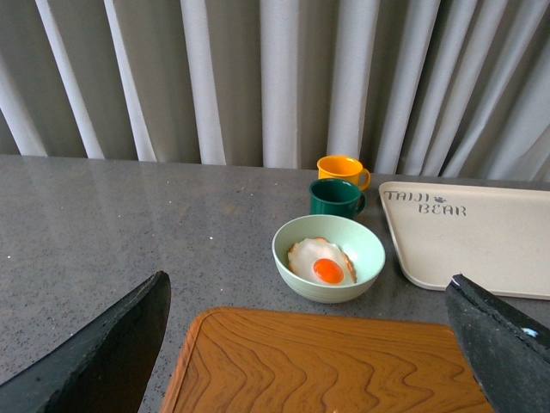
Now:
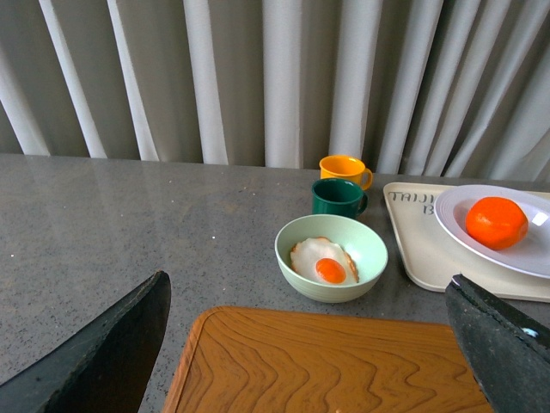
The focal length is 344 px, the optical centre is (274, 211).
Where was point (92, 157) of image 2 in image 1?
[89, 157]
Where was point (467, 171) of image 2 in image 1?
[464, 171]
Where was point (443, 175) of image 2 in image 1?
[440, 175]
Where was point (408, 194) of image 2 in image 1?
[404, 193]
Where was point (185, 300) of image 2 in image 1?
[182, 301]
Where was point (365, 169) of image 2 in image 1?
[363, 170]
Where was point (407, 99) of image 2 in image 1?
[405, 99]
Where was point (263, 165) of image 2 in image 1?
[261, 165]
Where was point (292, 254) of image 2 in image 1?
[290, 254]
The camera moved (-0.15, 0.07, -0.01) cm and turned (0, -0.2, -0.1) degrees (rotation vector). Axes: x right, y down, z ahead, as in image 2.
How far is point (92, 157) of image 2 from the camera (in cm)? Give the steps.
Match in image 1: (89, 157)
Lens distortion: small
With the camera's turn undone = (89, 157) rotated by (0, 0.2, 0.1) degrees = (91, 157)
Disparity in x = 91 - 92 = -1 px, too small to triangulate
Depth: about 73.1 cm
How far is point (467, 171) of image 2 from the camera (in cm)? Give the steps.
Match in image 1: (464, 171)
Lens distortion: small
With the camera's turn undone = (464, 171) rotated by (0, 0.2, 0.1) degrees = (466, 171)
Disparity in x = 466 - 467 = -1 px, too small to triangulate
Depth: about 68.5 cm
